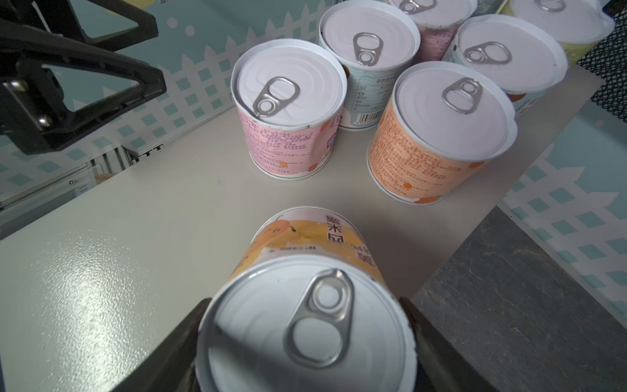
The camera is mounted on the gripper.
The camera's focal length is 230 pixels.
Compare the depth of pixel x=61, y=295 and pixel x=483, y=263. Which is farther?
It would be pixel x=483, y=263.

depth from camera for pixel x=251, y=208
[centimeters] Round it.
Estimated at 17 centimeters.

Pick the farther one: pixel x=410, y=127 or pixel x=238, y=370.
Pixel x=410, y=127 sits farther back.

